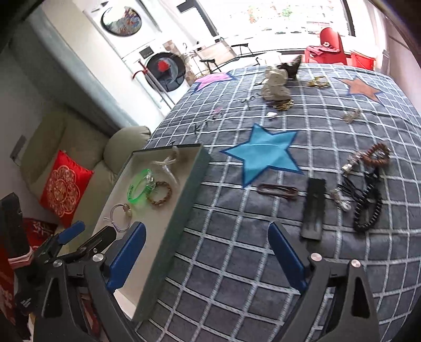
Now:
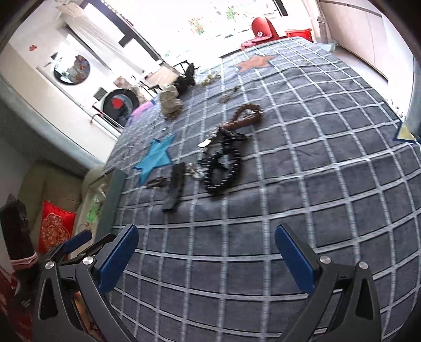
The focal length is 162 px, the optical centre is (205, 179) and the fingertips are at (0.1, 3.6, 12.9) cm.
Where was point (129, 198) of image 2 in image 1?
[220, 195]
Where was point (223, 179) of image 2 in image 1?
[370, 219]
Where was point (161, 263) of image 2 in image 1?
[288, 301]
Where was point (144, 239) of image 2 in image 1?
[260, 267]
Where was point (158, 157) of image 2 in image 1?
[273, 154]
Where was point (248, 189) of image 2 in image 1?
[382, 234]
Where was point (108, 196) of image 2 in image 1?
[189, 183]
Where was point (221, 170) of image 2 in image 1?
[364, 207]
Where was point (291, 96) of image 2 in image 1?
[404, 151]
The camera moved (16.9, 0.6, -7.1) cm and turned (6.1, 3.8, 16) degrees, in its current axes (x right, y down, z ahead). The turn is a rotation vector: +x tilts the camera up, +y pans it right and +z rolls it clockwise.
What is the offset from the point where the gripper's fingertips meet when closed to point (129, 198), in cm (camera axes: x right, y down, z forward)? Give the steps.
In image 1: (220, 195)
Lens distortion: too large to triangulate
Depth by eye ≈ 29.8 cm
Right of the camera ≈ -15.4 cm
Down from the camera ≈ 3.7 cm
From the fingertips = (right, down, depth) − fingertips = (-15.4, 3.7, 29.8) − (0.1, 3.6, 12.9) = (-15.5, 0.1, 16.9) cm
Would closing now pinch that exact spot? no
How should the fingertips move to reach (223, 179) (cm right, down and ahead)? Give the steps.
In image 1: (370, 219)
Lens distortion: too large to triangulate
Depth by eye ≈ 18.8 cm
Right of the camera = (x − centre x) × depth / focal length = (223 − 205) × 18.8 / 162 = 2.1 cm
Down from the camera = (y − centre y) × depth / focal length = (179 − 179) × 18.8 / 162 = 0.0 cm
From the fingertips = (right, down, depth) − fingertips = (2.1, 0.0, 18.8) − (0.1, 3.6, 12.9) = (2.0, -3.6, 5.9) cm
Would closing now pinch that exact spot? no
